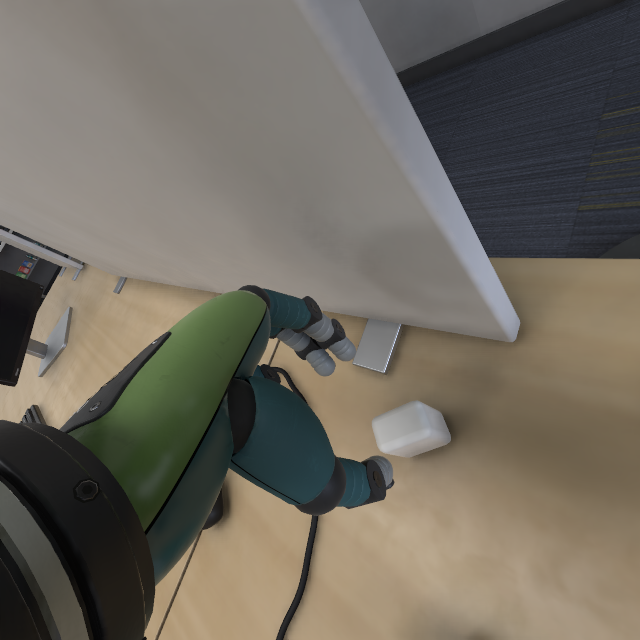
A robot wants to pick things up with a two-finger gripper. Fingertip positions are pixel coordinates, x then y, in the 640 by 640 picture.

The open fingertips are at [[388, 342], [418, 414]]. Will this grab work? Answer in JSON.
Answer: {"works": false, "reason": "finger_hits_object"}

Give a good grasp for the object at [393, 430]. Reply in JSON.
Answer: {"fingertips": [[405, 401], [427, 465]]}

